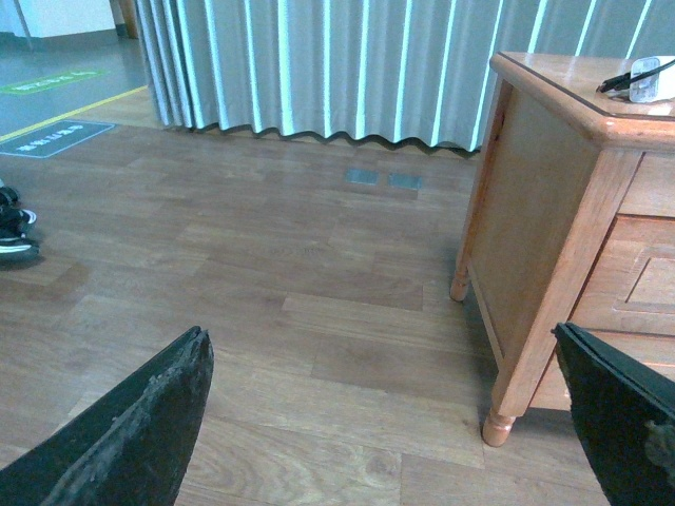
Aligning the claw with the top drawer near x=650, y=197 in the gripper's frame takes 29.8 centimeters right and 8.6 centimeters down.
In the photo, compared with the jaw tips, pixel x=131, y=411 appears lower.
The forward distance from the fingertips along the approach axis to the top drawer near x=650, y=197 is 30.4 centimeters.
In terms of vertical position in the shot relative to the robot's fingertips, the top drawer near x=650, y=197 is further up.
